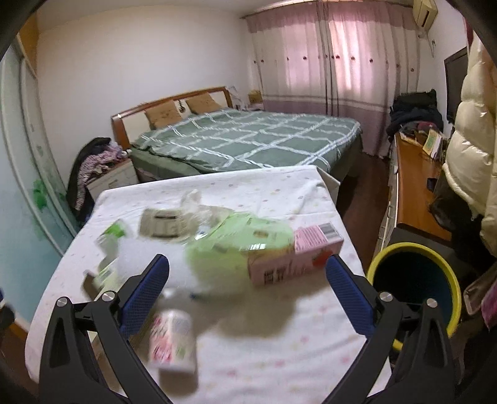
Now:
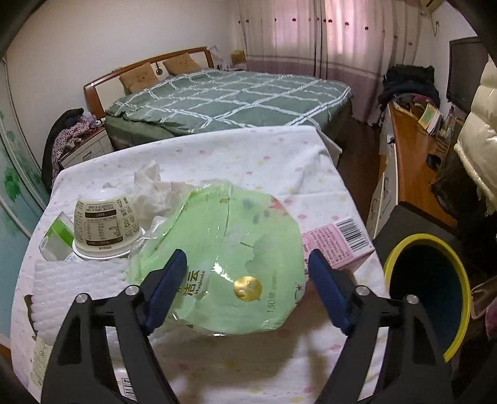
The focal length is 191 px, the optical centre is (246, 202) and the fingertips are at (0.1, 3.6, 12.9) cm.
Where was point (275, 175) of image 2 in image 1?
[284, 202]
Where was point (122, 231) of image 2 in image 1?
[179, 230]
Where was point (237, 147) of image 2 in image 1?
[256, 182]
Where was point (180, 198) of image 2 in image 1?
[218, 215]
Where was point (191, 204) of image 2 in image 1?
[227, 221]
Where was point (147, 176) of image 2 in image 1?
[192, 199]
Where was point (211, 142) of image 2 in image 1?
[237, 178]
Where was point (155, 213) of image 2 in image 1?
[199, 225]
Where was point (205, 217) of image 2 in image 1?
[236, 227]
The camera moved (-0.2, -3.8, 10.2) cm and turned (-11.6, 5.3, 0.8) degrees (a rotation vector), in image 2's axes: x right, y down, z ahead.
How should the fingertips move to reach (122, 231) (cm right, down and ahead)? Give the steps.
In image 1: (179, 230)
Lens distortion: large, but it mostly cancels out here
Corrected for the turn = (179, 230) rotated by (11.6, -5.3, -0.8) degrees = (159, 192)
Parallax in y = 192 - 231 = -39 px
Pixels from centre = 192 - 202 = -10 px
Depth = (focal length * move down - pixels from centre * move ahead) / parallax = (191 * (-3.8) - (-10) * 10.2) / (-39) = (-725.8 - (-102)) / (-39) = -623.8 / (-39) = 16.0 cm
Right of the camera: about -12.4 cm
Down from the camera: about 2.8 cm
Offset = (right, down, depth) - fingertips = (-12.4, 2.8, 16.0) - (0.1, 3.6, 12.9) = (-12.5, -0.8, 3.1) cm
Between the fingers? no
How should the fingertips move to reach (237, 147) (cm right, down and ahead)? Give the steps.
In image 1: (256, 182)
Lens distortion: small
Corrected for the turn = (256, 182) rotated by (11.6, -5.3, -0.8) degrees = (238, 141)
Parallax in y = 141 - 147 = -6 px, too small to triangulate
Estimated depth: about 29.8 cm
Right of the camera: about -1.5 cm
Down from the camera: about -9.0 cm
Offset = (right, down, depth) - fingertips = (-1.5, -9.0, 29.8) - (0.1, 3.6, 12.9) = (-1.6, -12.6, 16.9) cm
Between the fingers? no
